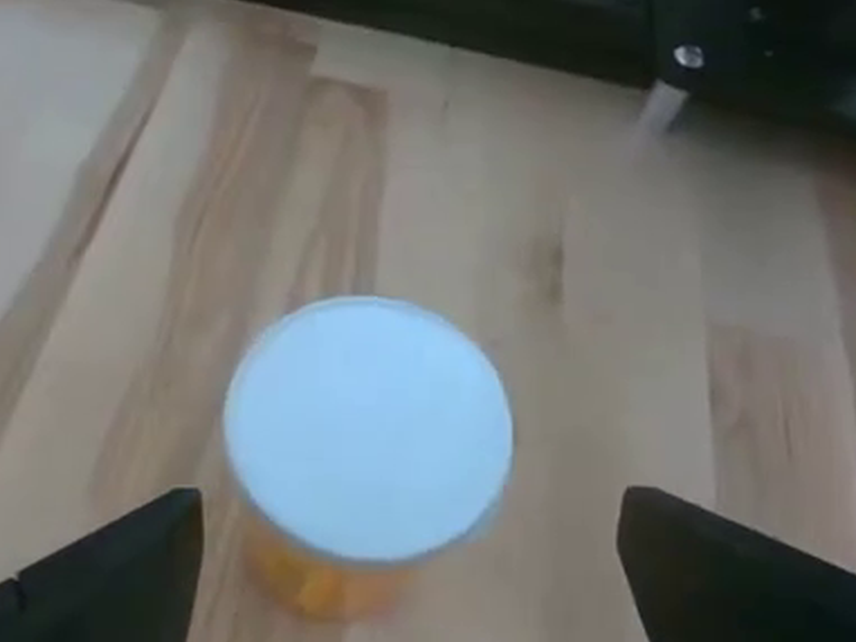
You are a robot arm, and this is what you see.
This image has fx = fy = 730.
distance from fingertips to the upright pill bottle at (369,450)? No need to be exact. -> approx. 1 centimeter
